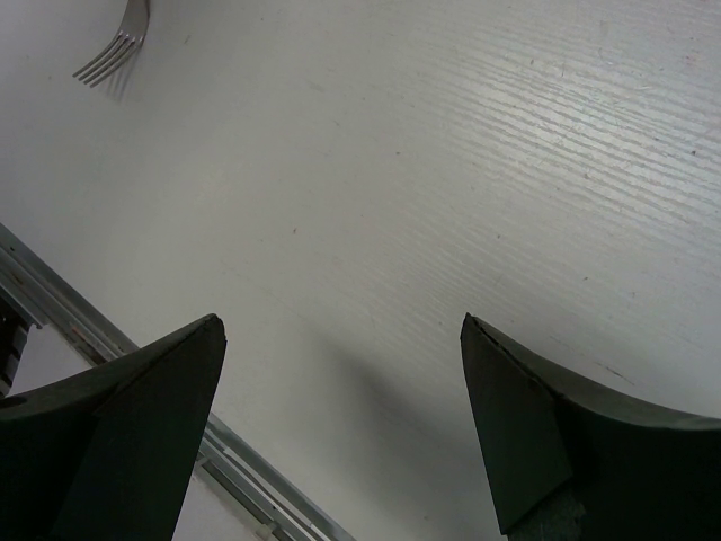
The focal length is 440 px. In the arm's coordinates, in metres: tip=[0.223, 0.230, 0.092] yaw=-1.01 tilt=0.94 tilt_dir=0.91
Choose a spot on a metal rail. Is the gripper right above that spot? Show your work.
Metal rail: at (30, 286)
Where the gripper would land: (416, 307)
Gap right in the image ≈ -0.336 m
Gap up in the image ≈ 0.001 m
Image right, in the arm's axes = (cos(yaw), sin(yaw)) = (cos(-1.01), sin(-1.01)) = (0.532, -0.847)
Image up, in the arm's axes = (-sin(yaw), cos(yaw)) = (0.847, 0.532)
Move = gap right × image right + gap up × image up = -0.336 × (0.532, -0.847) + 0.001 × (0.847, 0.532) = (-0.178, 0.285) m
New position = tip + move = (0.223, 0.230) + (-0.178, 0.285) = (0.045, 0.515) m
Length of the move = √((-0.178)² + 0.285²) = 0.336 m
Lined up (within 0.02 m)? 0.336 ≥ 0.02, so no
